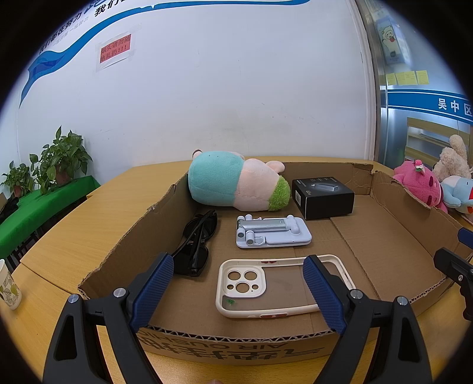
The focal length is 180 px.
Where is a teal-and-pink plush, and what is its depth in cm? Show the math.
Position in the image: (236, 186)
Edges: (188, 172), (290, 191)
Size in pixels = √((290 - 188)² + (191 - 172)²) = 104 px
Physical size ≈ 17.5 cm
Distance from the camera = focal length × physical size / size in pixels = 180 × 17.5 / 104 = 30.3 cm
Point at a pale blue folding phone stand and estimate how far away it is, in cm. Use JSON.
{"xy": [273, 233], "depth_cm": 24.8}
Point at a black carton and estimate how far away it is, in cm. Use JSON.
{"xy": [324, 198], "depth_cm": 28.4}
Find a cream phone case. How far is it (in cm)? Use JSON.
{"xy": [266, 286], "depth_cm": 18.2}
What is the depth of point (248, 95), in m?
0.719
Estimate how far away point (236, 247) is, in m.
0.247
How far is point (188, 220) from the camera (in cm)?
30.3
